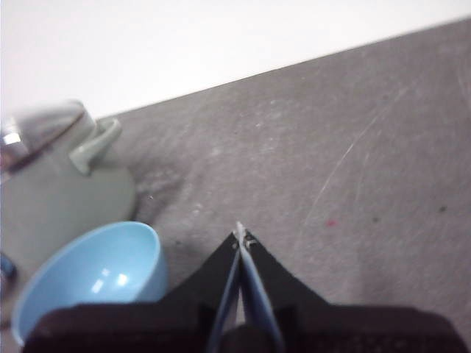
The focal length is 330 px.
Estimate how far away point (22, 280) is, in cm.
29.4
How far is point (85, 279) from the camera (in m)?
0.306
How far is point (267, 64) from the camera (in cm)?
74.3
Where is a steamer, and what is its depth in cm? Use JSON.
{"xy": [58, 184], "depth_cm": 30.3}
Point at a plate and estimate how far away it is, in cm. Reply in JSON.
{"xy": [96, 276], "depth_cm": 31.0}
